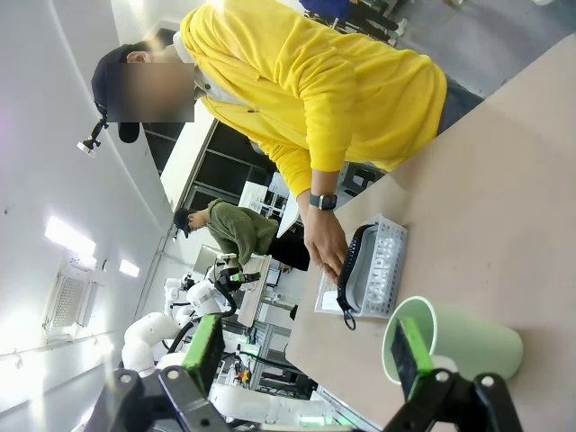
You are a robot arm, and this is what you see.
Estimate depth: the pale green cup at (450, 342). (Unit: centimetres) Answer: 24.4
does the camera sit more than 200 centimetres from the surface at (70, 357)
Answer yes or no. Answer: yes
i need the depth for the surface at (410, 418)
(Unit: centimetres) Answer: 7.4
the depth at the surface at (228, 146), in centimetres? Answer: 519.7
